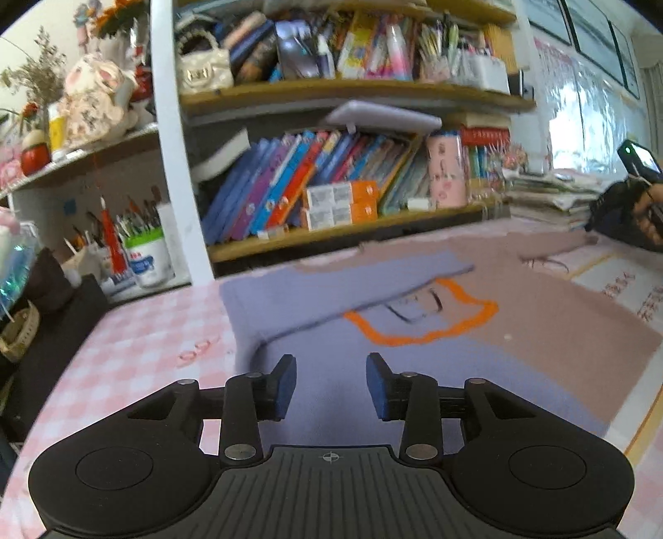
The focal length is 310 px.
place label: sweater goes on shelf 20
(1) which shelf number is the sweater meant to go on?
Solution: it's meant to go on shelf 20.
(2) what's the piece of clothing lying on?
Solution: a table with a checked cloth
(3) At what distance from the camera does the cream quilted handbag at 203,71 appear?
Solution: The scene depth at the cream quilted handbag at 203,71 is 0.409 metres.
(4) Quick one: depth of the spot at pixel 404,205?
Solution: The depth of the spot at pixel 404,205 is 0.679 metres.
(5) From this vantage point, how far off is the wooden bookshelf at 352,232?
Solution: The camera sees the wooden bookshelf at 352,232 at a depth of 0.598 metres.
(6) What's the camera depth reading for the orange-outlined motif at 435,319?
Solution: The camera is separated from the orange-outlined motif at 435,319 by 0.285 metres.
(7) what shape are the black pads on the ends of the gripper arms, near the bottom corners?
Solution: they're round, like discs.
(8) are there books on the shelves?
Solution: yes, there's a row of books on the shelf.
